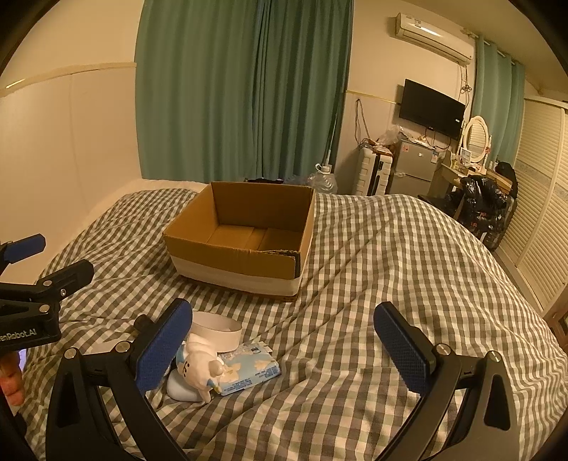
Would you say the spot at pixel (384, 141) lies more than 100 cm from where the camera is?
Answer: Yes.
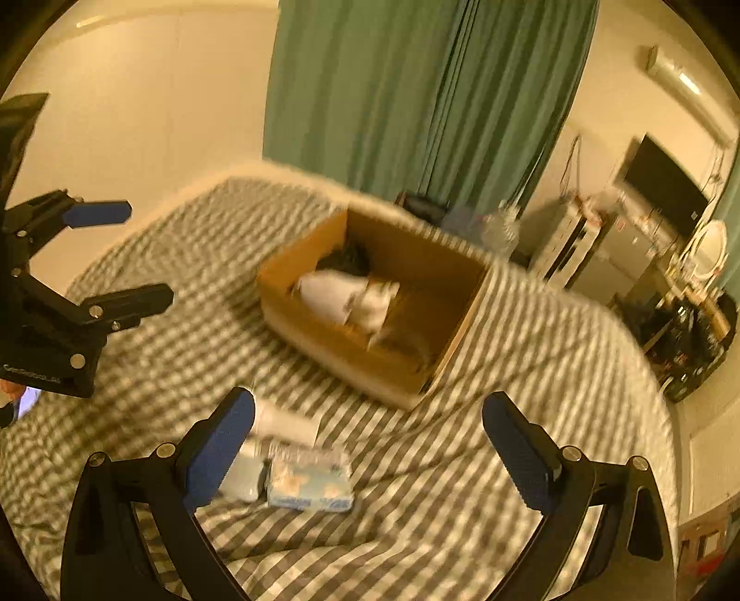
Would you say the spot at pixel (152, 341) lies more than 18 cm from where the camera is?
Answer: Yes.
